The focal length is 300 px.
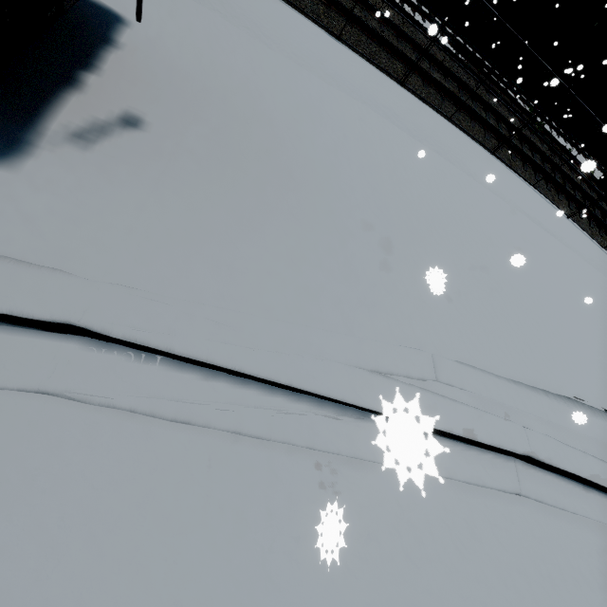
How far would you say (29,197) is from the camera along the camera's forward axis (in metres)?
2.19

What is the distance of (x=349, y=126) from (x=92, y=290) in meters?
4.80

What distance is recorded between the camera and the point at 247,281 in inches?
109

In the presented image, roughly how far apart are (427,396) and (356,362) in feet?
3.02

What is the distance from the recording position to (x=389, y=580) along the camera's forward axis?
2.46 m

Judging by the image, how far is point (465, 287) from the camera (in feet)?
15.1

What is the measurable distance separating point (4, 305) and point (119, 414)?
956mm

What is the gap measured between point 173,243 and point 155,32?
3150mm

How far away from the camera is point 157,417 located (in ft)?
7.07

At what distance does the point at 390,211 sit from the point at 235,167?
7.78 ft

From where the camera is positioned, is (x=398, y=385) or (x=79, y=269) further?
(x=398, y=385)

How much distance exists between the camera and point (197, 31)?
4.21 meters

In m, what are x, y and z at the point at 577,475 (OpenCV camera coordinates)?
(3.60, 2.26, 3.99)

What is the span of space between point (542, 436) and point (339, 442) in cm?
296

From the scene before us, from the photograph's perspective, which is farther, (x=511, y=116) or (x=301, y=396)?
(x=511, y=116)

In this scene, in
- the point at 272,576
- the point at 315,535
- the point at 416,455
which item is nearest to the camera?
the point at 416,455

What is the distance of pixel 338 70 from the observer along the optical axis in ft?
21.1

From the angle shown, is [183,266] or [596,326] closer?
[183,266]

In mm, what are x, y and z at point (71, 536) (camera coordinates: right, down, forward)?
(-1327, 1333, 1737)

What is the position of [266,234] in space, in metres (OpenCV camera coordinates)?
(-0.39, -0.71, 3.13)

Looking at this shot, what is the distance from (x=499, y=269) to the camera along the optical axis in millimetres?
5520

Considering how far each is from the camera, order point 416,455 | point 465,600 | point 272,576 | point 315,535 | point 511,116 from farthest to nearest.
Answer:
point 511,116
point 465,600
point 315,535
point 272,576
point 416,455

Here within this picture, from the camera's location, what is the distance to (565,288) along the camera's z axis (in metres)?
6.80
